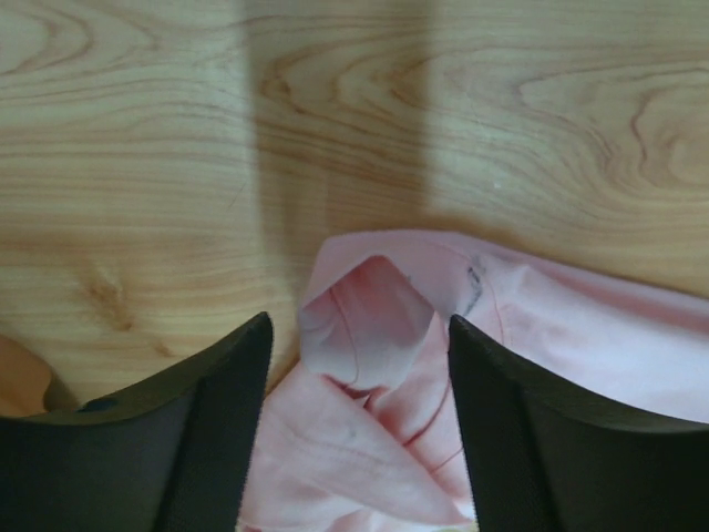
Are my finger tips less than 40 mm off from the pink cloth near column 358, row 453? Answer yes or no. no
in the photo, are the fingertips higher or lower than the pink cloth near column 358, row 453 higher
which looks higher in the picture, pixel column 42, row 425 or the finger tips the finger tips
